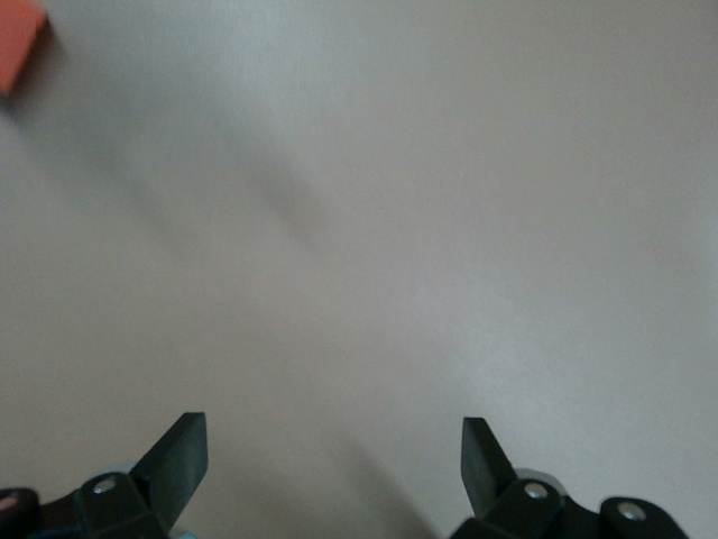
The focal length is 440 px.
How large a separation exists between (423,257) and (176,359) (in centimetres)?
21.0

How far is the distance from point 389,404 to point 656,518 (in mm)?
271

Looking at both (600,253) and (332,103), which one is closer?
(332,103)

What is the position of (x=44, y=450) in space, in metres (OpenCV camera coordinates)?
(-0.256, 0.142, 0.346)

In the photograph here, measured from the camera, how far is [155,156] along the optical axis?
0.32 metres

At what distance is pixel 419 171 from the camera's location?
32.9cm

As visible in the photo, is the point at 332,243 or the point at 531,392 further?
the point at 531,392

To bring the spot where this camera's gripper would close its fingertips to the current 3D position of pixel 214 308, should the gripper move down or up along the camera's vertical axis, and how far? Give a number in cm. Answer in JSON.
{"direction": "up", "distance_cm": 3.6}

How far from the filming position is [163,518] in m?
0.13

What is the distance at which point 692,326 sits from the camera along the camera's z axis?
0.36 meters

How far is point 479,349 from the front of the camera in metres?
0.35

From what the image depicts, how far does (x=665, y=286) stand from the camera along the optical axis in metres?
0.35

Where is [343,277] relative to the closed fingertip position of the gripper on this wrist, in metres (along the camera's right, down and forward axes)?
(-0.004, -0.059, 0.174)

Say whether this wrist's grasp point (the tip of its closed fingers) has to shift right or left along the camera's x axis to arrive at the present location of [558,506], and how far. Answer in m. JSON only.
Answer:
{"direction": "right", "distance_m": 0.056}

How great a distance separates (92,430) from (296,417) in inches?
6.44

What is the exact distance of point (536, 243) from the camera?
0.34 metres

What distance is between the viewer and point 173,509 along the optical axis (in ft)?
0.40

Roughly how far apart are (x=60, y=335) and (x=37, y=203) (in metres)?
0.10

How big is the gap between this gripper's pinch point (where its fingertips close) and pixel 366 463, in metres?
0.22

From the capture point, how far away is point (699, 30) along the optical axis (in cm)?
32.6

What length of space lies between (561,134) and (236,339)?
0.30 metres

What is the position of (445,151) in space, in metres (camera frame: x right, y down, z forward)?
(0.063, -0.093, 0.328)

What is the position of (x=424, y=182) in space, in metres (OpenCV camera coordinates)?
(0.047, -0.070, 0.331)

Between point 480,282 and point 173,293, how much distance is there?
23.9cm
